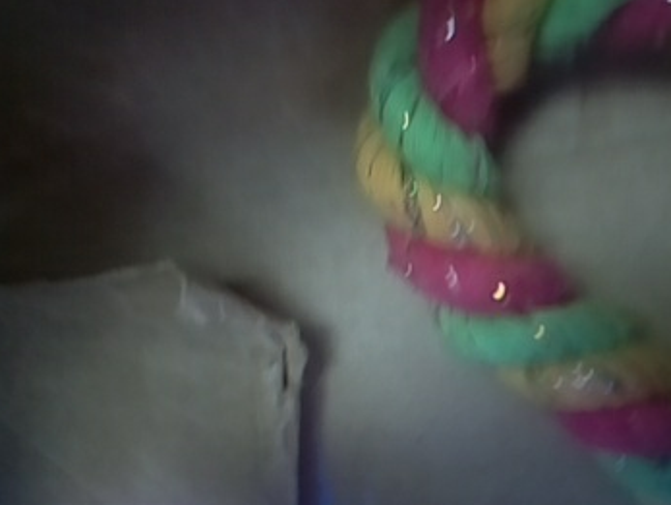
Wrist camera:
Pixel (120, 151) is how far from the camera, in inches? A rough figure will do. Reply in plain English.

The distance from the camera to pixel (120, 151) is 4 in.

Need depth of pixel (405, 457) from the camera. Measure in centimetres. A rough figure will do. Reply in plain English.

From where the picture was taken, pixel (405, 457) is about 11 cm away.

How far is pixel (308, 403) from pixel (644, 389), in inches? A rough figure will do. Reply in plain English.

The vector from pixel (308, 403) to pixel (644, 389) has a length of 2 in.

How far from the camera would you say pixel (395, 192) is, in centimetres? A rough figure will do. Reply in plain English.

Looking through the camera, pixel (395, 192) is about 8 cm away.

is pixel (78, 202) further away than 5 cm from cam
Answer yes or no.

Yes

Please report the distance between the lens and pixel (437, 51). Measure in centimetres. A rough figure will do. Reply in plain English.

The camera sees pixel (437, 51) at a depth of 8 cm.

